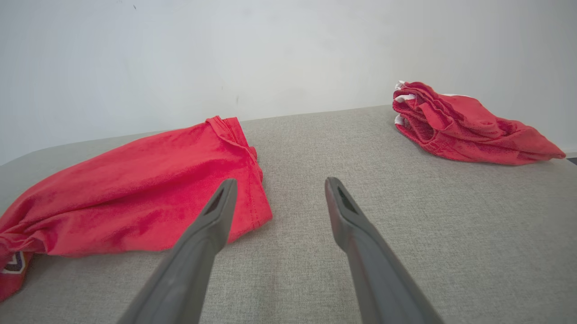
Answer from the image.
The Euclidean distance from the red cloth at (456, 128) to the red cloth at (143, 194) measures 32.7cm.
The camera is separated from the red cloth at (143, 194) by 20.9cm.
